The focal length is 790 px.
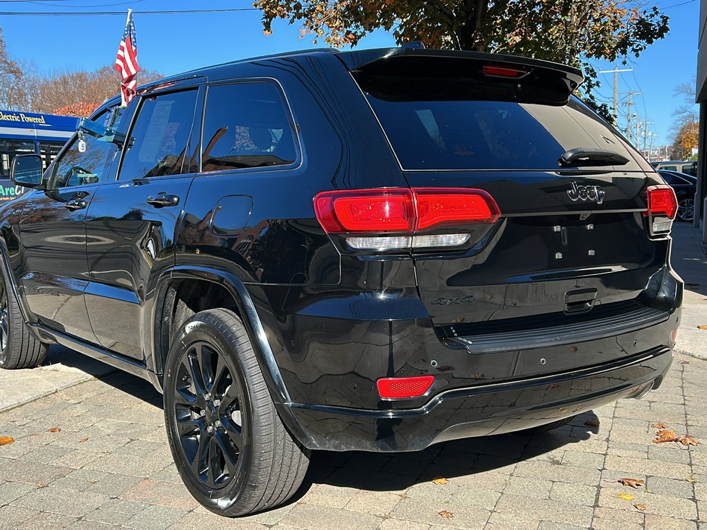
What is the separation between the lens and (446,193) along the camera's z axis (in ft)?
9.19

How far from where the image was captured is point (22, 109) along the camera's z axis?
66.4 m

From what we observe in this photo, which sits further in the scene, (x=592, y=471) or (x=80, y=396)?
(x=80, y=396)

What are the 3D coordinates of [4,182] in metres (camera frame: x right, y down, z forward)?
(-11.17, -2.63, 24.75)

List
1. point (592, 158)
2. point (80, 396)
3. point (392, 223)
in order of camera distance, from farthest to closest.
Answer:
point (80, 396)
point (592, 158)
point (392, 223)

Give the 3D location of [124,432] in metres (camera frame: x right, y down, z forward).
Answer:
(-1.30, 0.95, 4.42)

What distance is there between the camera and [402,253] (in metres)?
2.74

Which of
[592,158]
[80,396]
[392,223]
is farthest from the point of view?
[80,396]

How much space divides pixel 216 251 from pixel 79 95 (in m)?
73.0

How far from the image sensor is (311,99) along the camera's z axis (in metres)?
3.16

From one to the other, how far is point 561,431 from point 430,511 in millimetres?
1334

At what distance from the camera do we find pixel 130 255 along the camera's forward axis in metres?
3.93

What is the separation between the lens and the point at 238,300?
3.12m

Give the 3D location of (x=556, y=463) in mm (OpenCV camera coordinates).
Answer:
(1005, 986, 3942)

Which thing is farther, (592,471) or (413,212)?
(592,471)

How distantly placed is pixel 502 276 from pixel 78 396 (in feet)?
11.1

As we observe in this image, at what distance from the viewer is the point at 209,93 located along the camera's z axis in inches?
149

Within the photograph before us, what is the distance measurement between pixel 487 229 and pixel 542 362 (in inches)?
21.5

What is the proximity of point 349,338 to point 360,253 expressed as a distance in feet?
0.98

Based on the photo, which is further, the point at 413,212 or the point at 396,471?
the point at 396,471

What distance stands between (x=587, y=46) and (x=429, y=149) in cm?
955

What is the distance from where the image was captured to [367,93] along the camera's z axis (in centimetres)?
308

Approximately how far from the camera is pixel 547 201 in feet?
9.96
